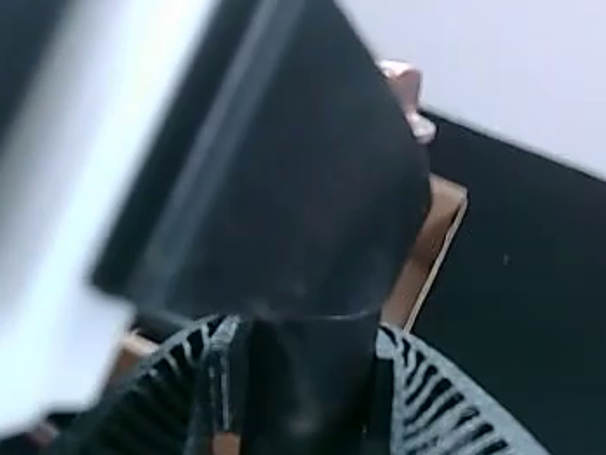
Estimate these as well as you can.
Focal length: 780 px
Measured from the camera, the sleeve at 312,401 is 4.6 inches away.
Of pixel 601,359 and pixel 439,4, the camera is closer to pixel 601,359.
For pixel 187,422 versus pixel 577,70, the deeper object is pixel 577,70.
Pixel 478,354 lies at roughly 13.6 inches from the camera.
